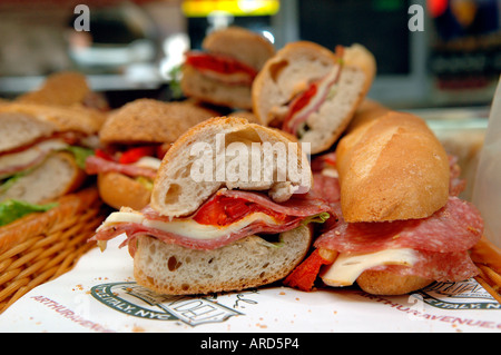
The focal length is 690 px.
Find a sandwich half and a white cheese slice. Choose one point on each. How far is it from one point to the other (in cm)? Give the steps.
Sandwich half: pixel (219, 213), depth ~ 33.0 cm
White cheese slice: pixel (187, 225), depth ~ 32.5 cm
Offset across the image ~ 1.6 cm
Depth offset = 33.0 - 32.5 = 0.5 cm
Total distance = sqrt(offset across the image**2 + depth offset**2) = sqrt(1.6**2 + 0.5**2) = 1.7 cm
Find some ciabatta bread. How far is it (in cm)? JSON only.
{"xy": [218, 264], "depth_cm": 33.2}
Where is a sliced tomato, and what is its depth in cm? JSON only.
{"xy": [231, 211], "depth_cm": 33.1}
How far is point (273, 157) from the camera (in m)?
0.328
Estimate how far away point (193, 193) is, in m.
0.322
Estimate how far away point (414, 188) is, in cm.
32.3
